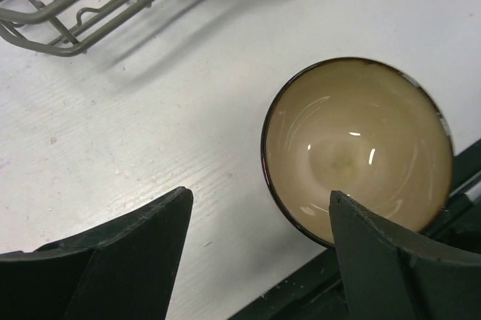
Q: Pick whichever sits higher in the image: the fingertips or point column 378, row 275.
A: the fingertips
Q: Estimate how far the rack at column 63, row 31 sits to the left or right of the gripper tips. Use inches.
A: left by 6.6 in
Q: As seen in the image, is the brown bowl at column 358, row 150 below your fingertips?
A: no
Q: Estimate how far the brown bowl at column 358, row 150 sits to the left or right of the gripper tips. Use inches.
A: right by 3.0 in
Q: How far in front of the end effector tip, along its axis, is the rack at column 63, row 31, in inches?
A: 6.0 in
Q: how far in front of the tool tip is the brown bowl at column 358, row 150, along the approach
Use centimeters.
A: 7.7 cm
